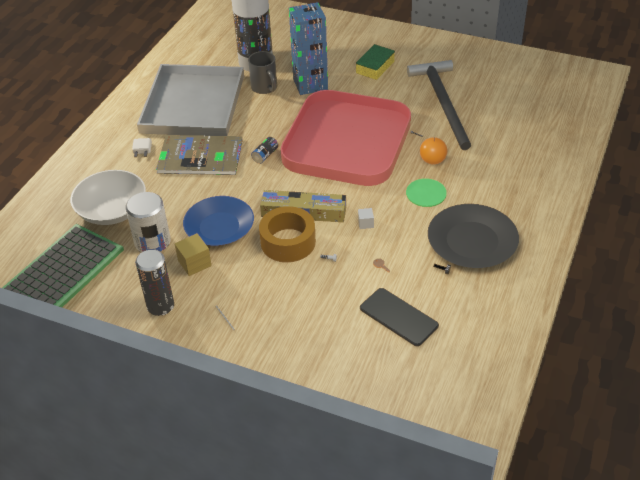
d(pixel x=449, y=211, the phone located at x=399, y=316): 1.0 feet
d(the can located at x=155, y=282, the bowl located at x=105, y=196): 1.3 feet
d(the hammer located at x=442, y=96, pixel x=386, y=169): 1.0 feet
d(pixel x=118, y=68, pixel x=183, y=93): 4.5 feet
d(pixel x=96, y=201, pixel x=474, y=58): 3.3 feet
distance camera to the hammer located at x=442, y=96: 7.1 feet
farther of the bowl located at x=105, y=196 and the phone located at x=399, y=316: the bowl
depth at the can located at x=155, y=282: 5.5 feet
